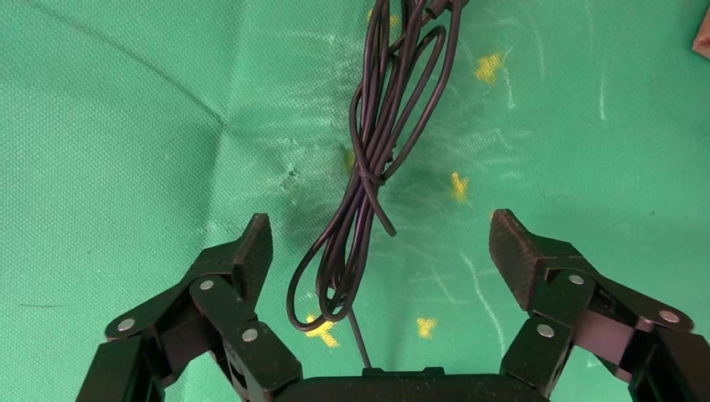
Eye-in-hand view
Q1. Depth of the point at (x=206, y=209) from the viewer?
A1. 14.7 centimeters

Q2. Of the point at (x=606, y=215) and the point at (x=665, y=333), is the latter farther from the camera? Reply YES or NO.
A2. NO

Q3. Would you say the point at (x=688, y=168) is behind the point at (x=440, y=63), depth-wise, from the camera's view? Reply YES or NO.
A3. YES

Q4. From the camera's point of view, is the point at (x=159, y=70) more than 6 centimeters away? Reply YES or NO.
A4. YES

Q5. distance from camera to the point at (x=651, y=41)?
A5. 17.7 centimeters

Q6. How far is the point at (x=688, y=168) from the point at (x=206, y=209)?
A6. 25.2 centimeters

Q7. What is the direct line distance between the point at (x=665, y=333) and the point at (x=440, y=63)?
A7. 12.1 centimeters

